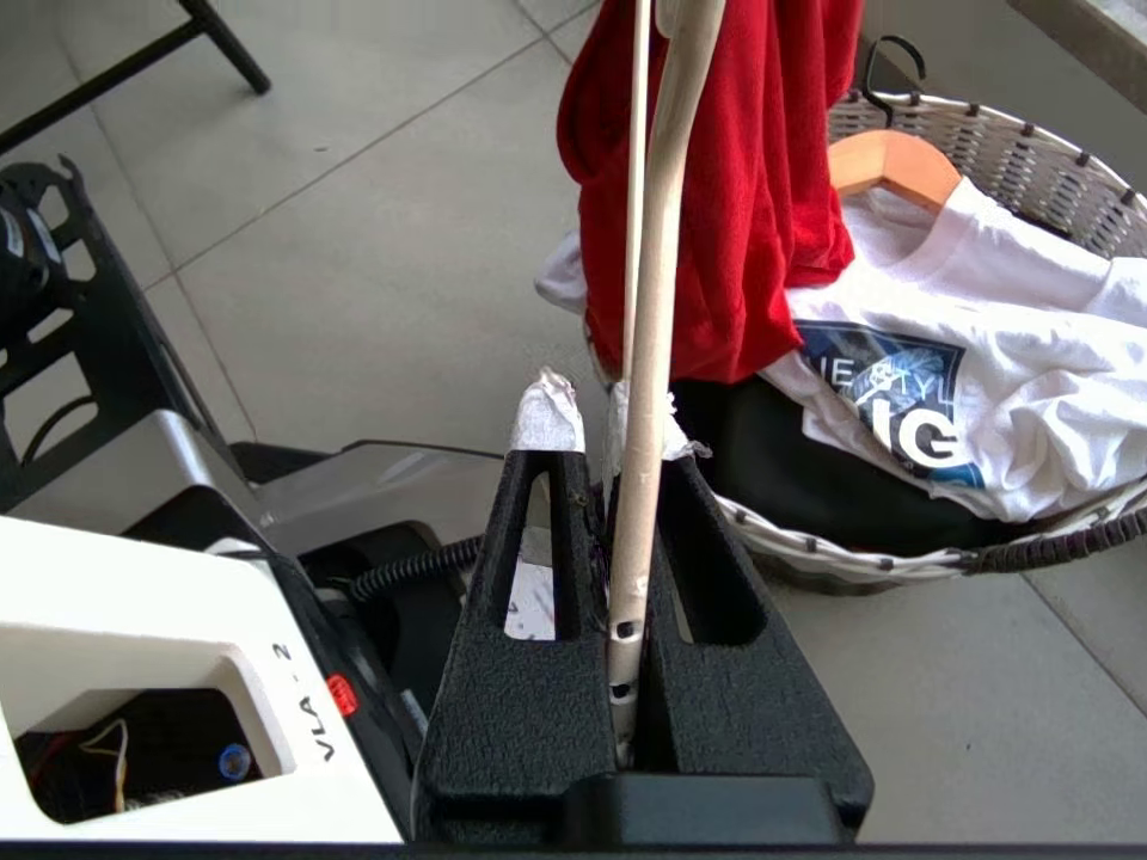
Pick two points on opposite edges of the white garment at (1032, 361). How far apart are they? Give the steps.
Real span: about 17.8 cm
Opposite edges: (981, 515), (1072, 244)
Apparent span = sqrt((1072 - 981)^2 + (515 - 244)^2) = 286 px
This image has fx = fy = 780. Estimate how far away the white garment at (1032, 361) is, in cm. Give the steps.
Distance from the camera = focal length * real span / apparent span = 780 * 17.8 / 286 = 48.5 cm
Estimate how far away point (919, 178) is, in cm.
51.7
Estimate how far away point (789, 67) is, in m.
0.390
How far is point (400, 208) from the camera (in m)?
1.000
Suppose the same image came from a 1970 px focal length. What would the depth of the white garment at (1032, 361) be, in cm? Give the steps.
Distance from the camera = focal length * real span / apparent span = 1970 * 17.8 / 286 = 122.6 cm
